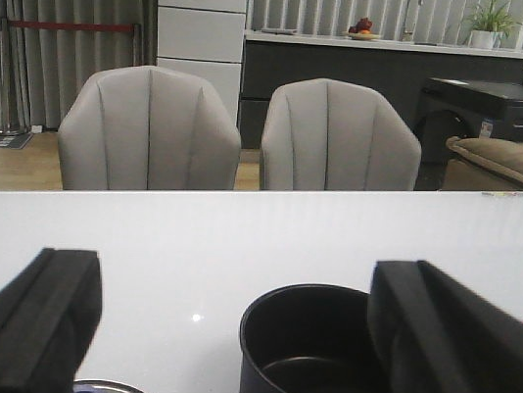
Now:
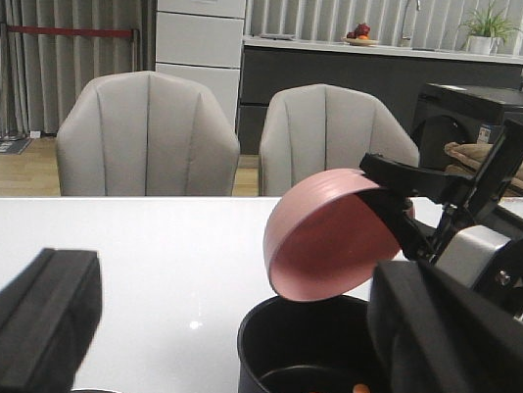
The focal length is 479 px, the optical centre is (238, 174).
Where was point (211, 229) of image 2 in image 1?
[212, 223]
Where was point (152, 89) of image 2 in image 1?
[153, 84]
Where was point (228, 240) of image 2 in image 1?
[230, 234]
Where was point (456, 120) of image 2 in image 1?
[458, 114]
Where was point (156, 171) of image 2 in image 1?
[157, 166]
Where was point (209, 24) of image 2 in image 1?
[210, 19]
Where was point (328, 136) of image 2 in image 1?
[330, 131]
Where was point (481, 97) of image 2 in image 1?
[483, 92]
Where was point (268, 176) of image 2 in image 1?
[270, 171]
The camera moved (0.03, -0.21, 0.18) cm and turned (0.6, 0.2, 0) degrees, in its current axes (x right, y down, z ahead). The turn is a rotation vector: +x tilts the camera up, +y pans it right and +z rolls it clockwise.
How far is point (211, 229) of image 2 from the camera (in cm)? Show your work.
Same point in image 1: (212, 223)
Lens distortion: small
Without the rotation = (212, 223) rotated by (-0.6, -0.2, 0) degrees = (210, 228)
Shift in x = 210 − 211 = -1 px, too small to triangulate
Estimated depth ≈ 79.2 cm
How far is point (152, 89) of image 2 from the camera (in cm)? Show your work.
Same point in image 1: (153, 84)
Lens distortion: small
Without the rotation = (153, 84) rotated by (-0.6, -0.2, 0) degrees = (151, 89)
Shift in x = 151 − 152 = -1 px, too small to triangulate
Estimated depth ≈ 136.5 cm
